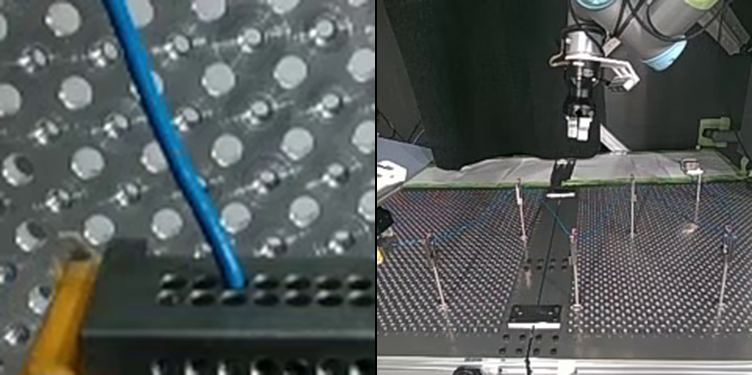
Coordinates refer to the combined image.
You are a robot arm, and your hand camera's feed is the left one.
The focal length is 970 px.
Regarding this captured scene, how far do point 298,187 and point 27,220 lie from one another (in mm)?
80

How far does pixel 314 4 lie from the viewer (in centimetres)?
26.6

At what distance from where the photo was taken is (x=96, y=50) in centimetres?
27.4

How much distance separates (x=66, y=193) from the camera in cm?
28.8

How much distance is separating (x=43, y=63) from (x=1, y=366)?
9.5 centimetres

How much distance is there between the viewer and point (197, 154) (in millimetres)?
280

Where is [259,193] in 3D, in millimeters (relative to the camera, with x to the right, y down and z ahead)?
(21, 2, 281)

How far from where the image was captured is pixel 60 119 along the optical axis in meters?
0.28

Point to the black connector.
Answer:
(259, 324)

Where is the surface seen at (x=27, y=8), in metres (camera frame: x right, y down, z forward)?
(-0.043, -0.049, 0.273)

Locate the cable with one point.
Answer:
(135, 47)

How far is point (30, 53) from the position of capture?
0.907 ft

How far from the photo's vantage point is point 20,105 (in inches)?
11.04

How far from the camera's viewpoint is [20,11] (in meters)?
0.27
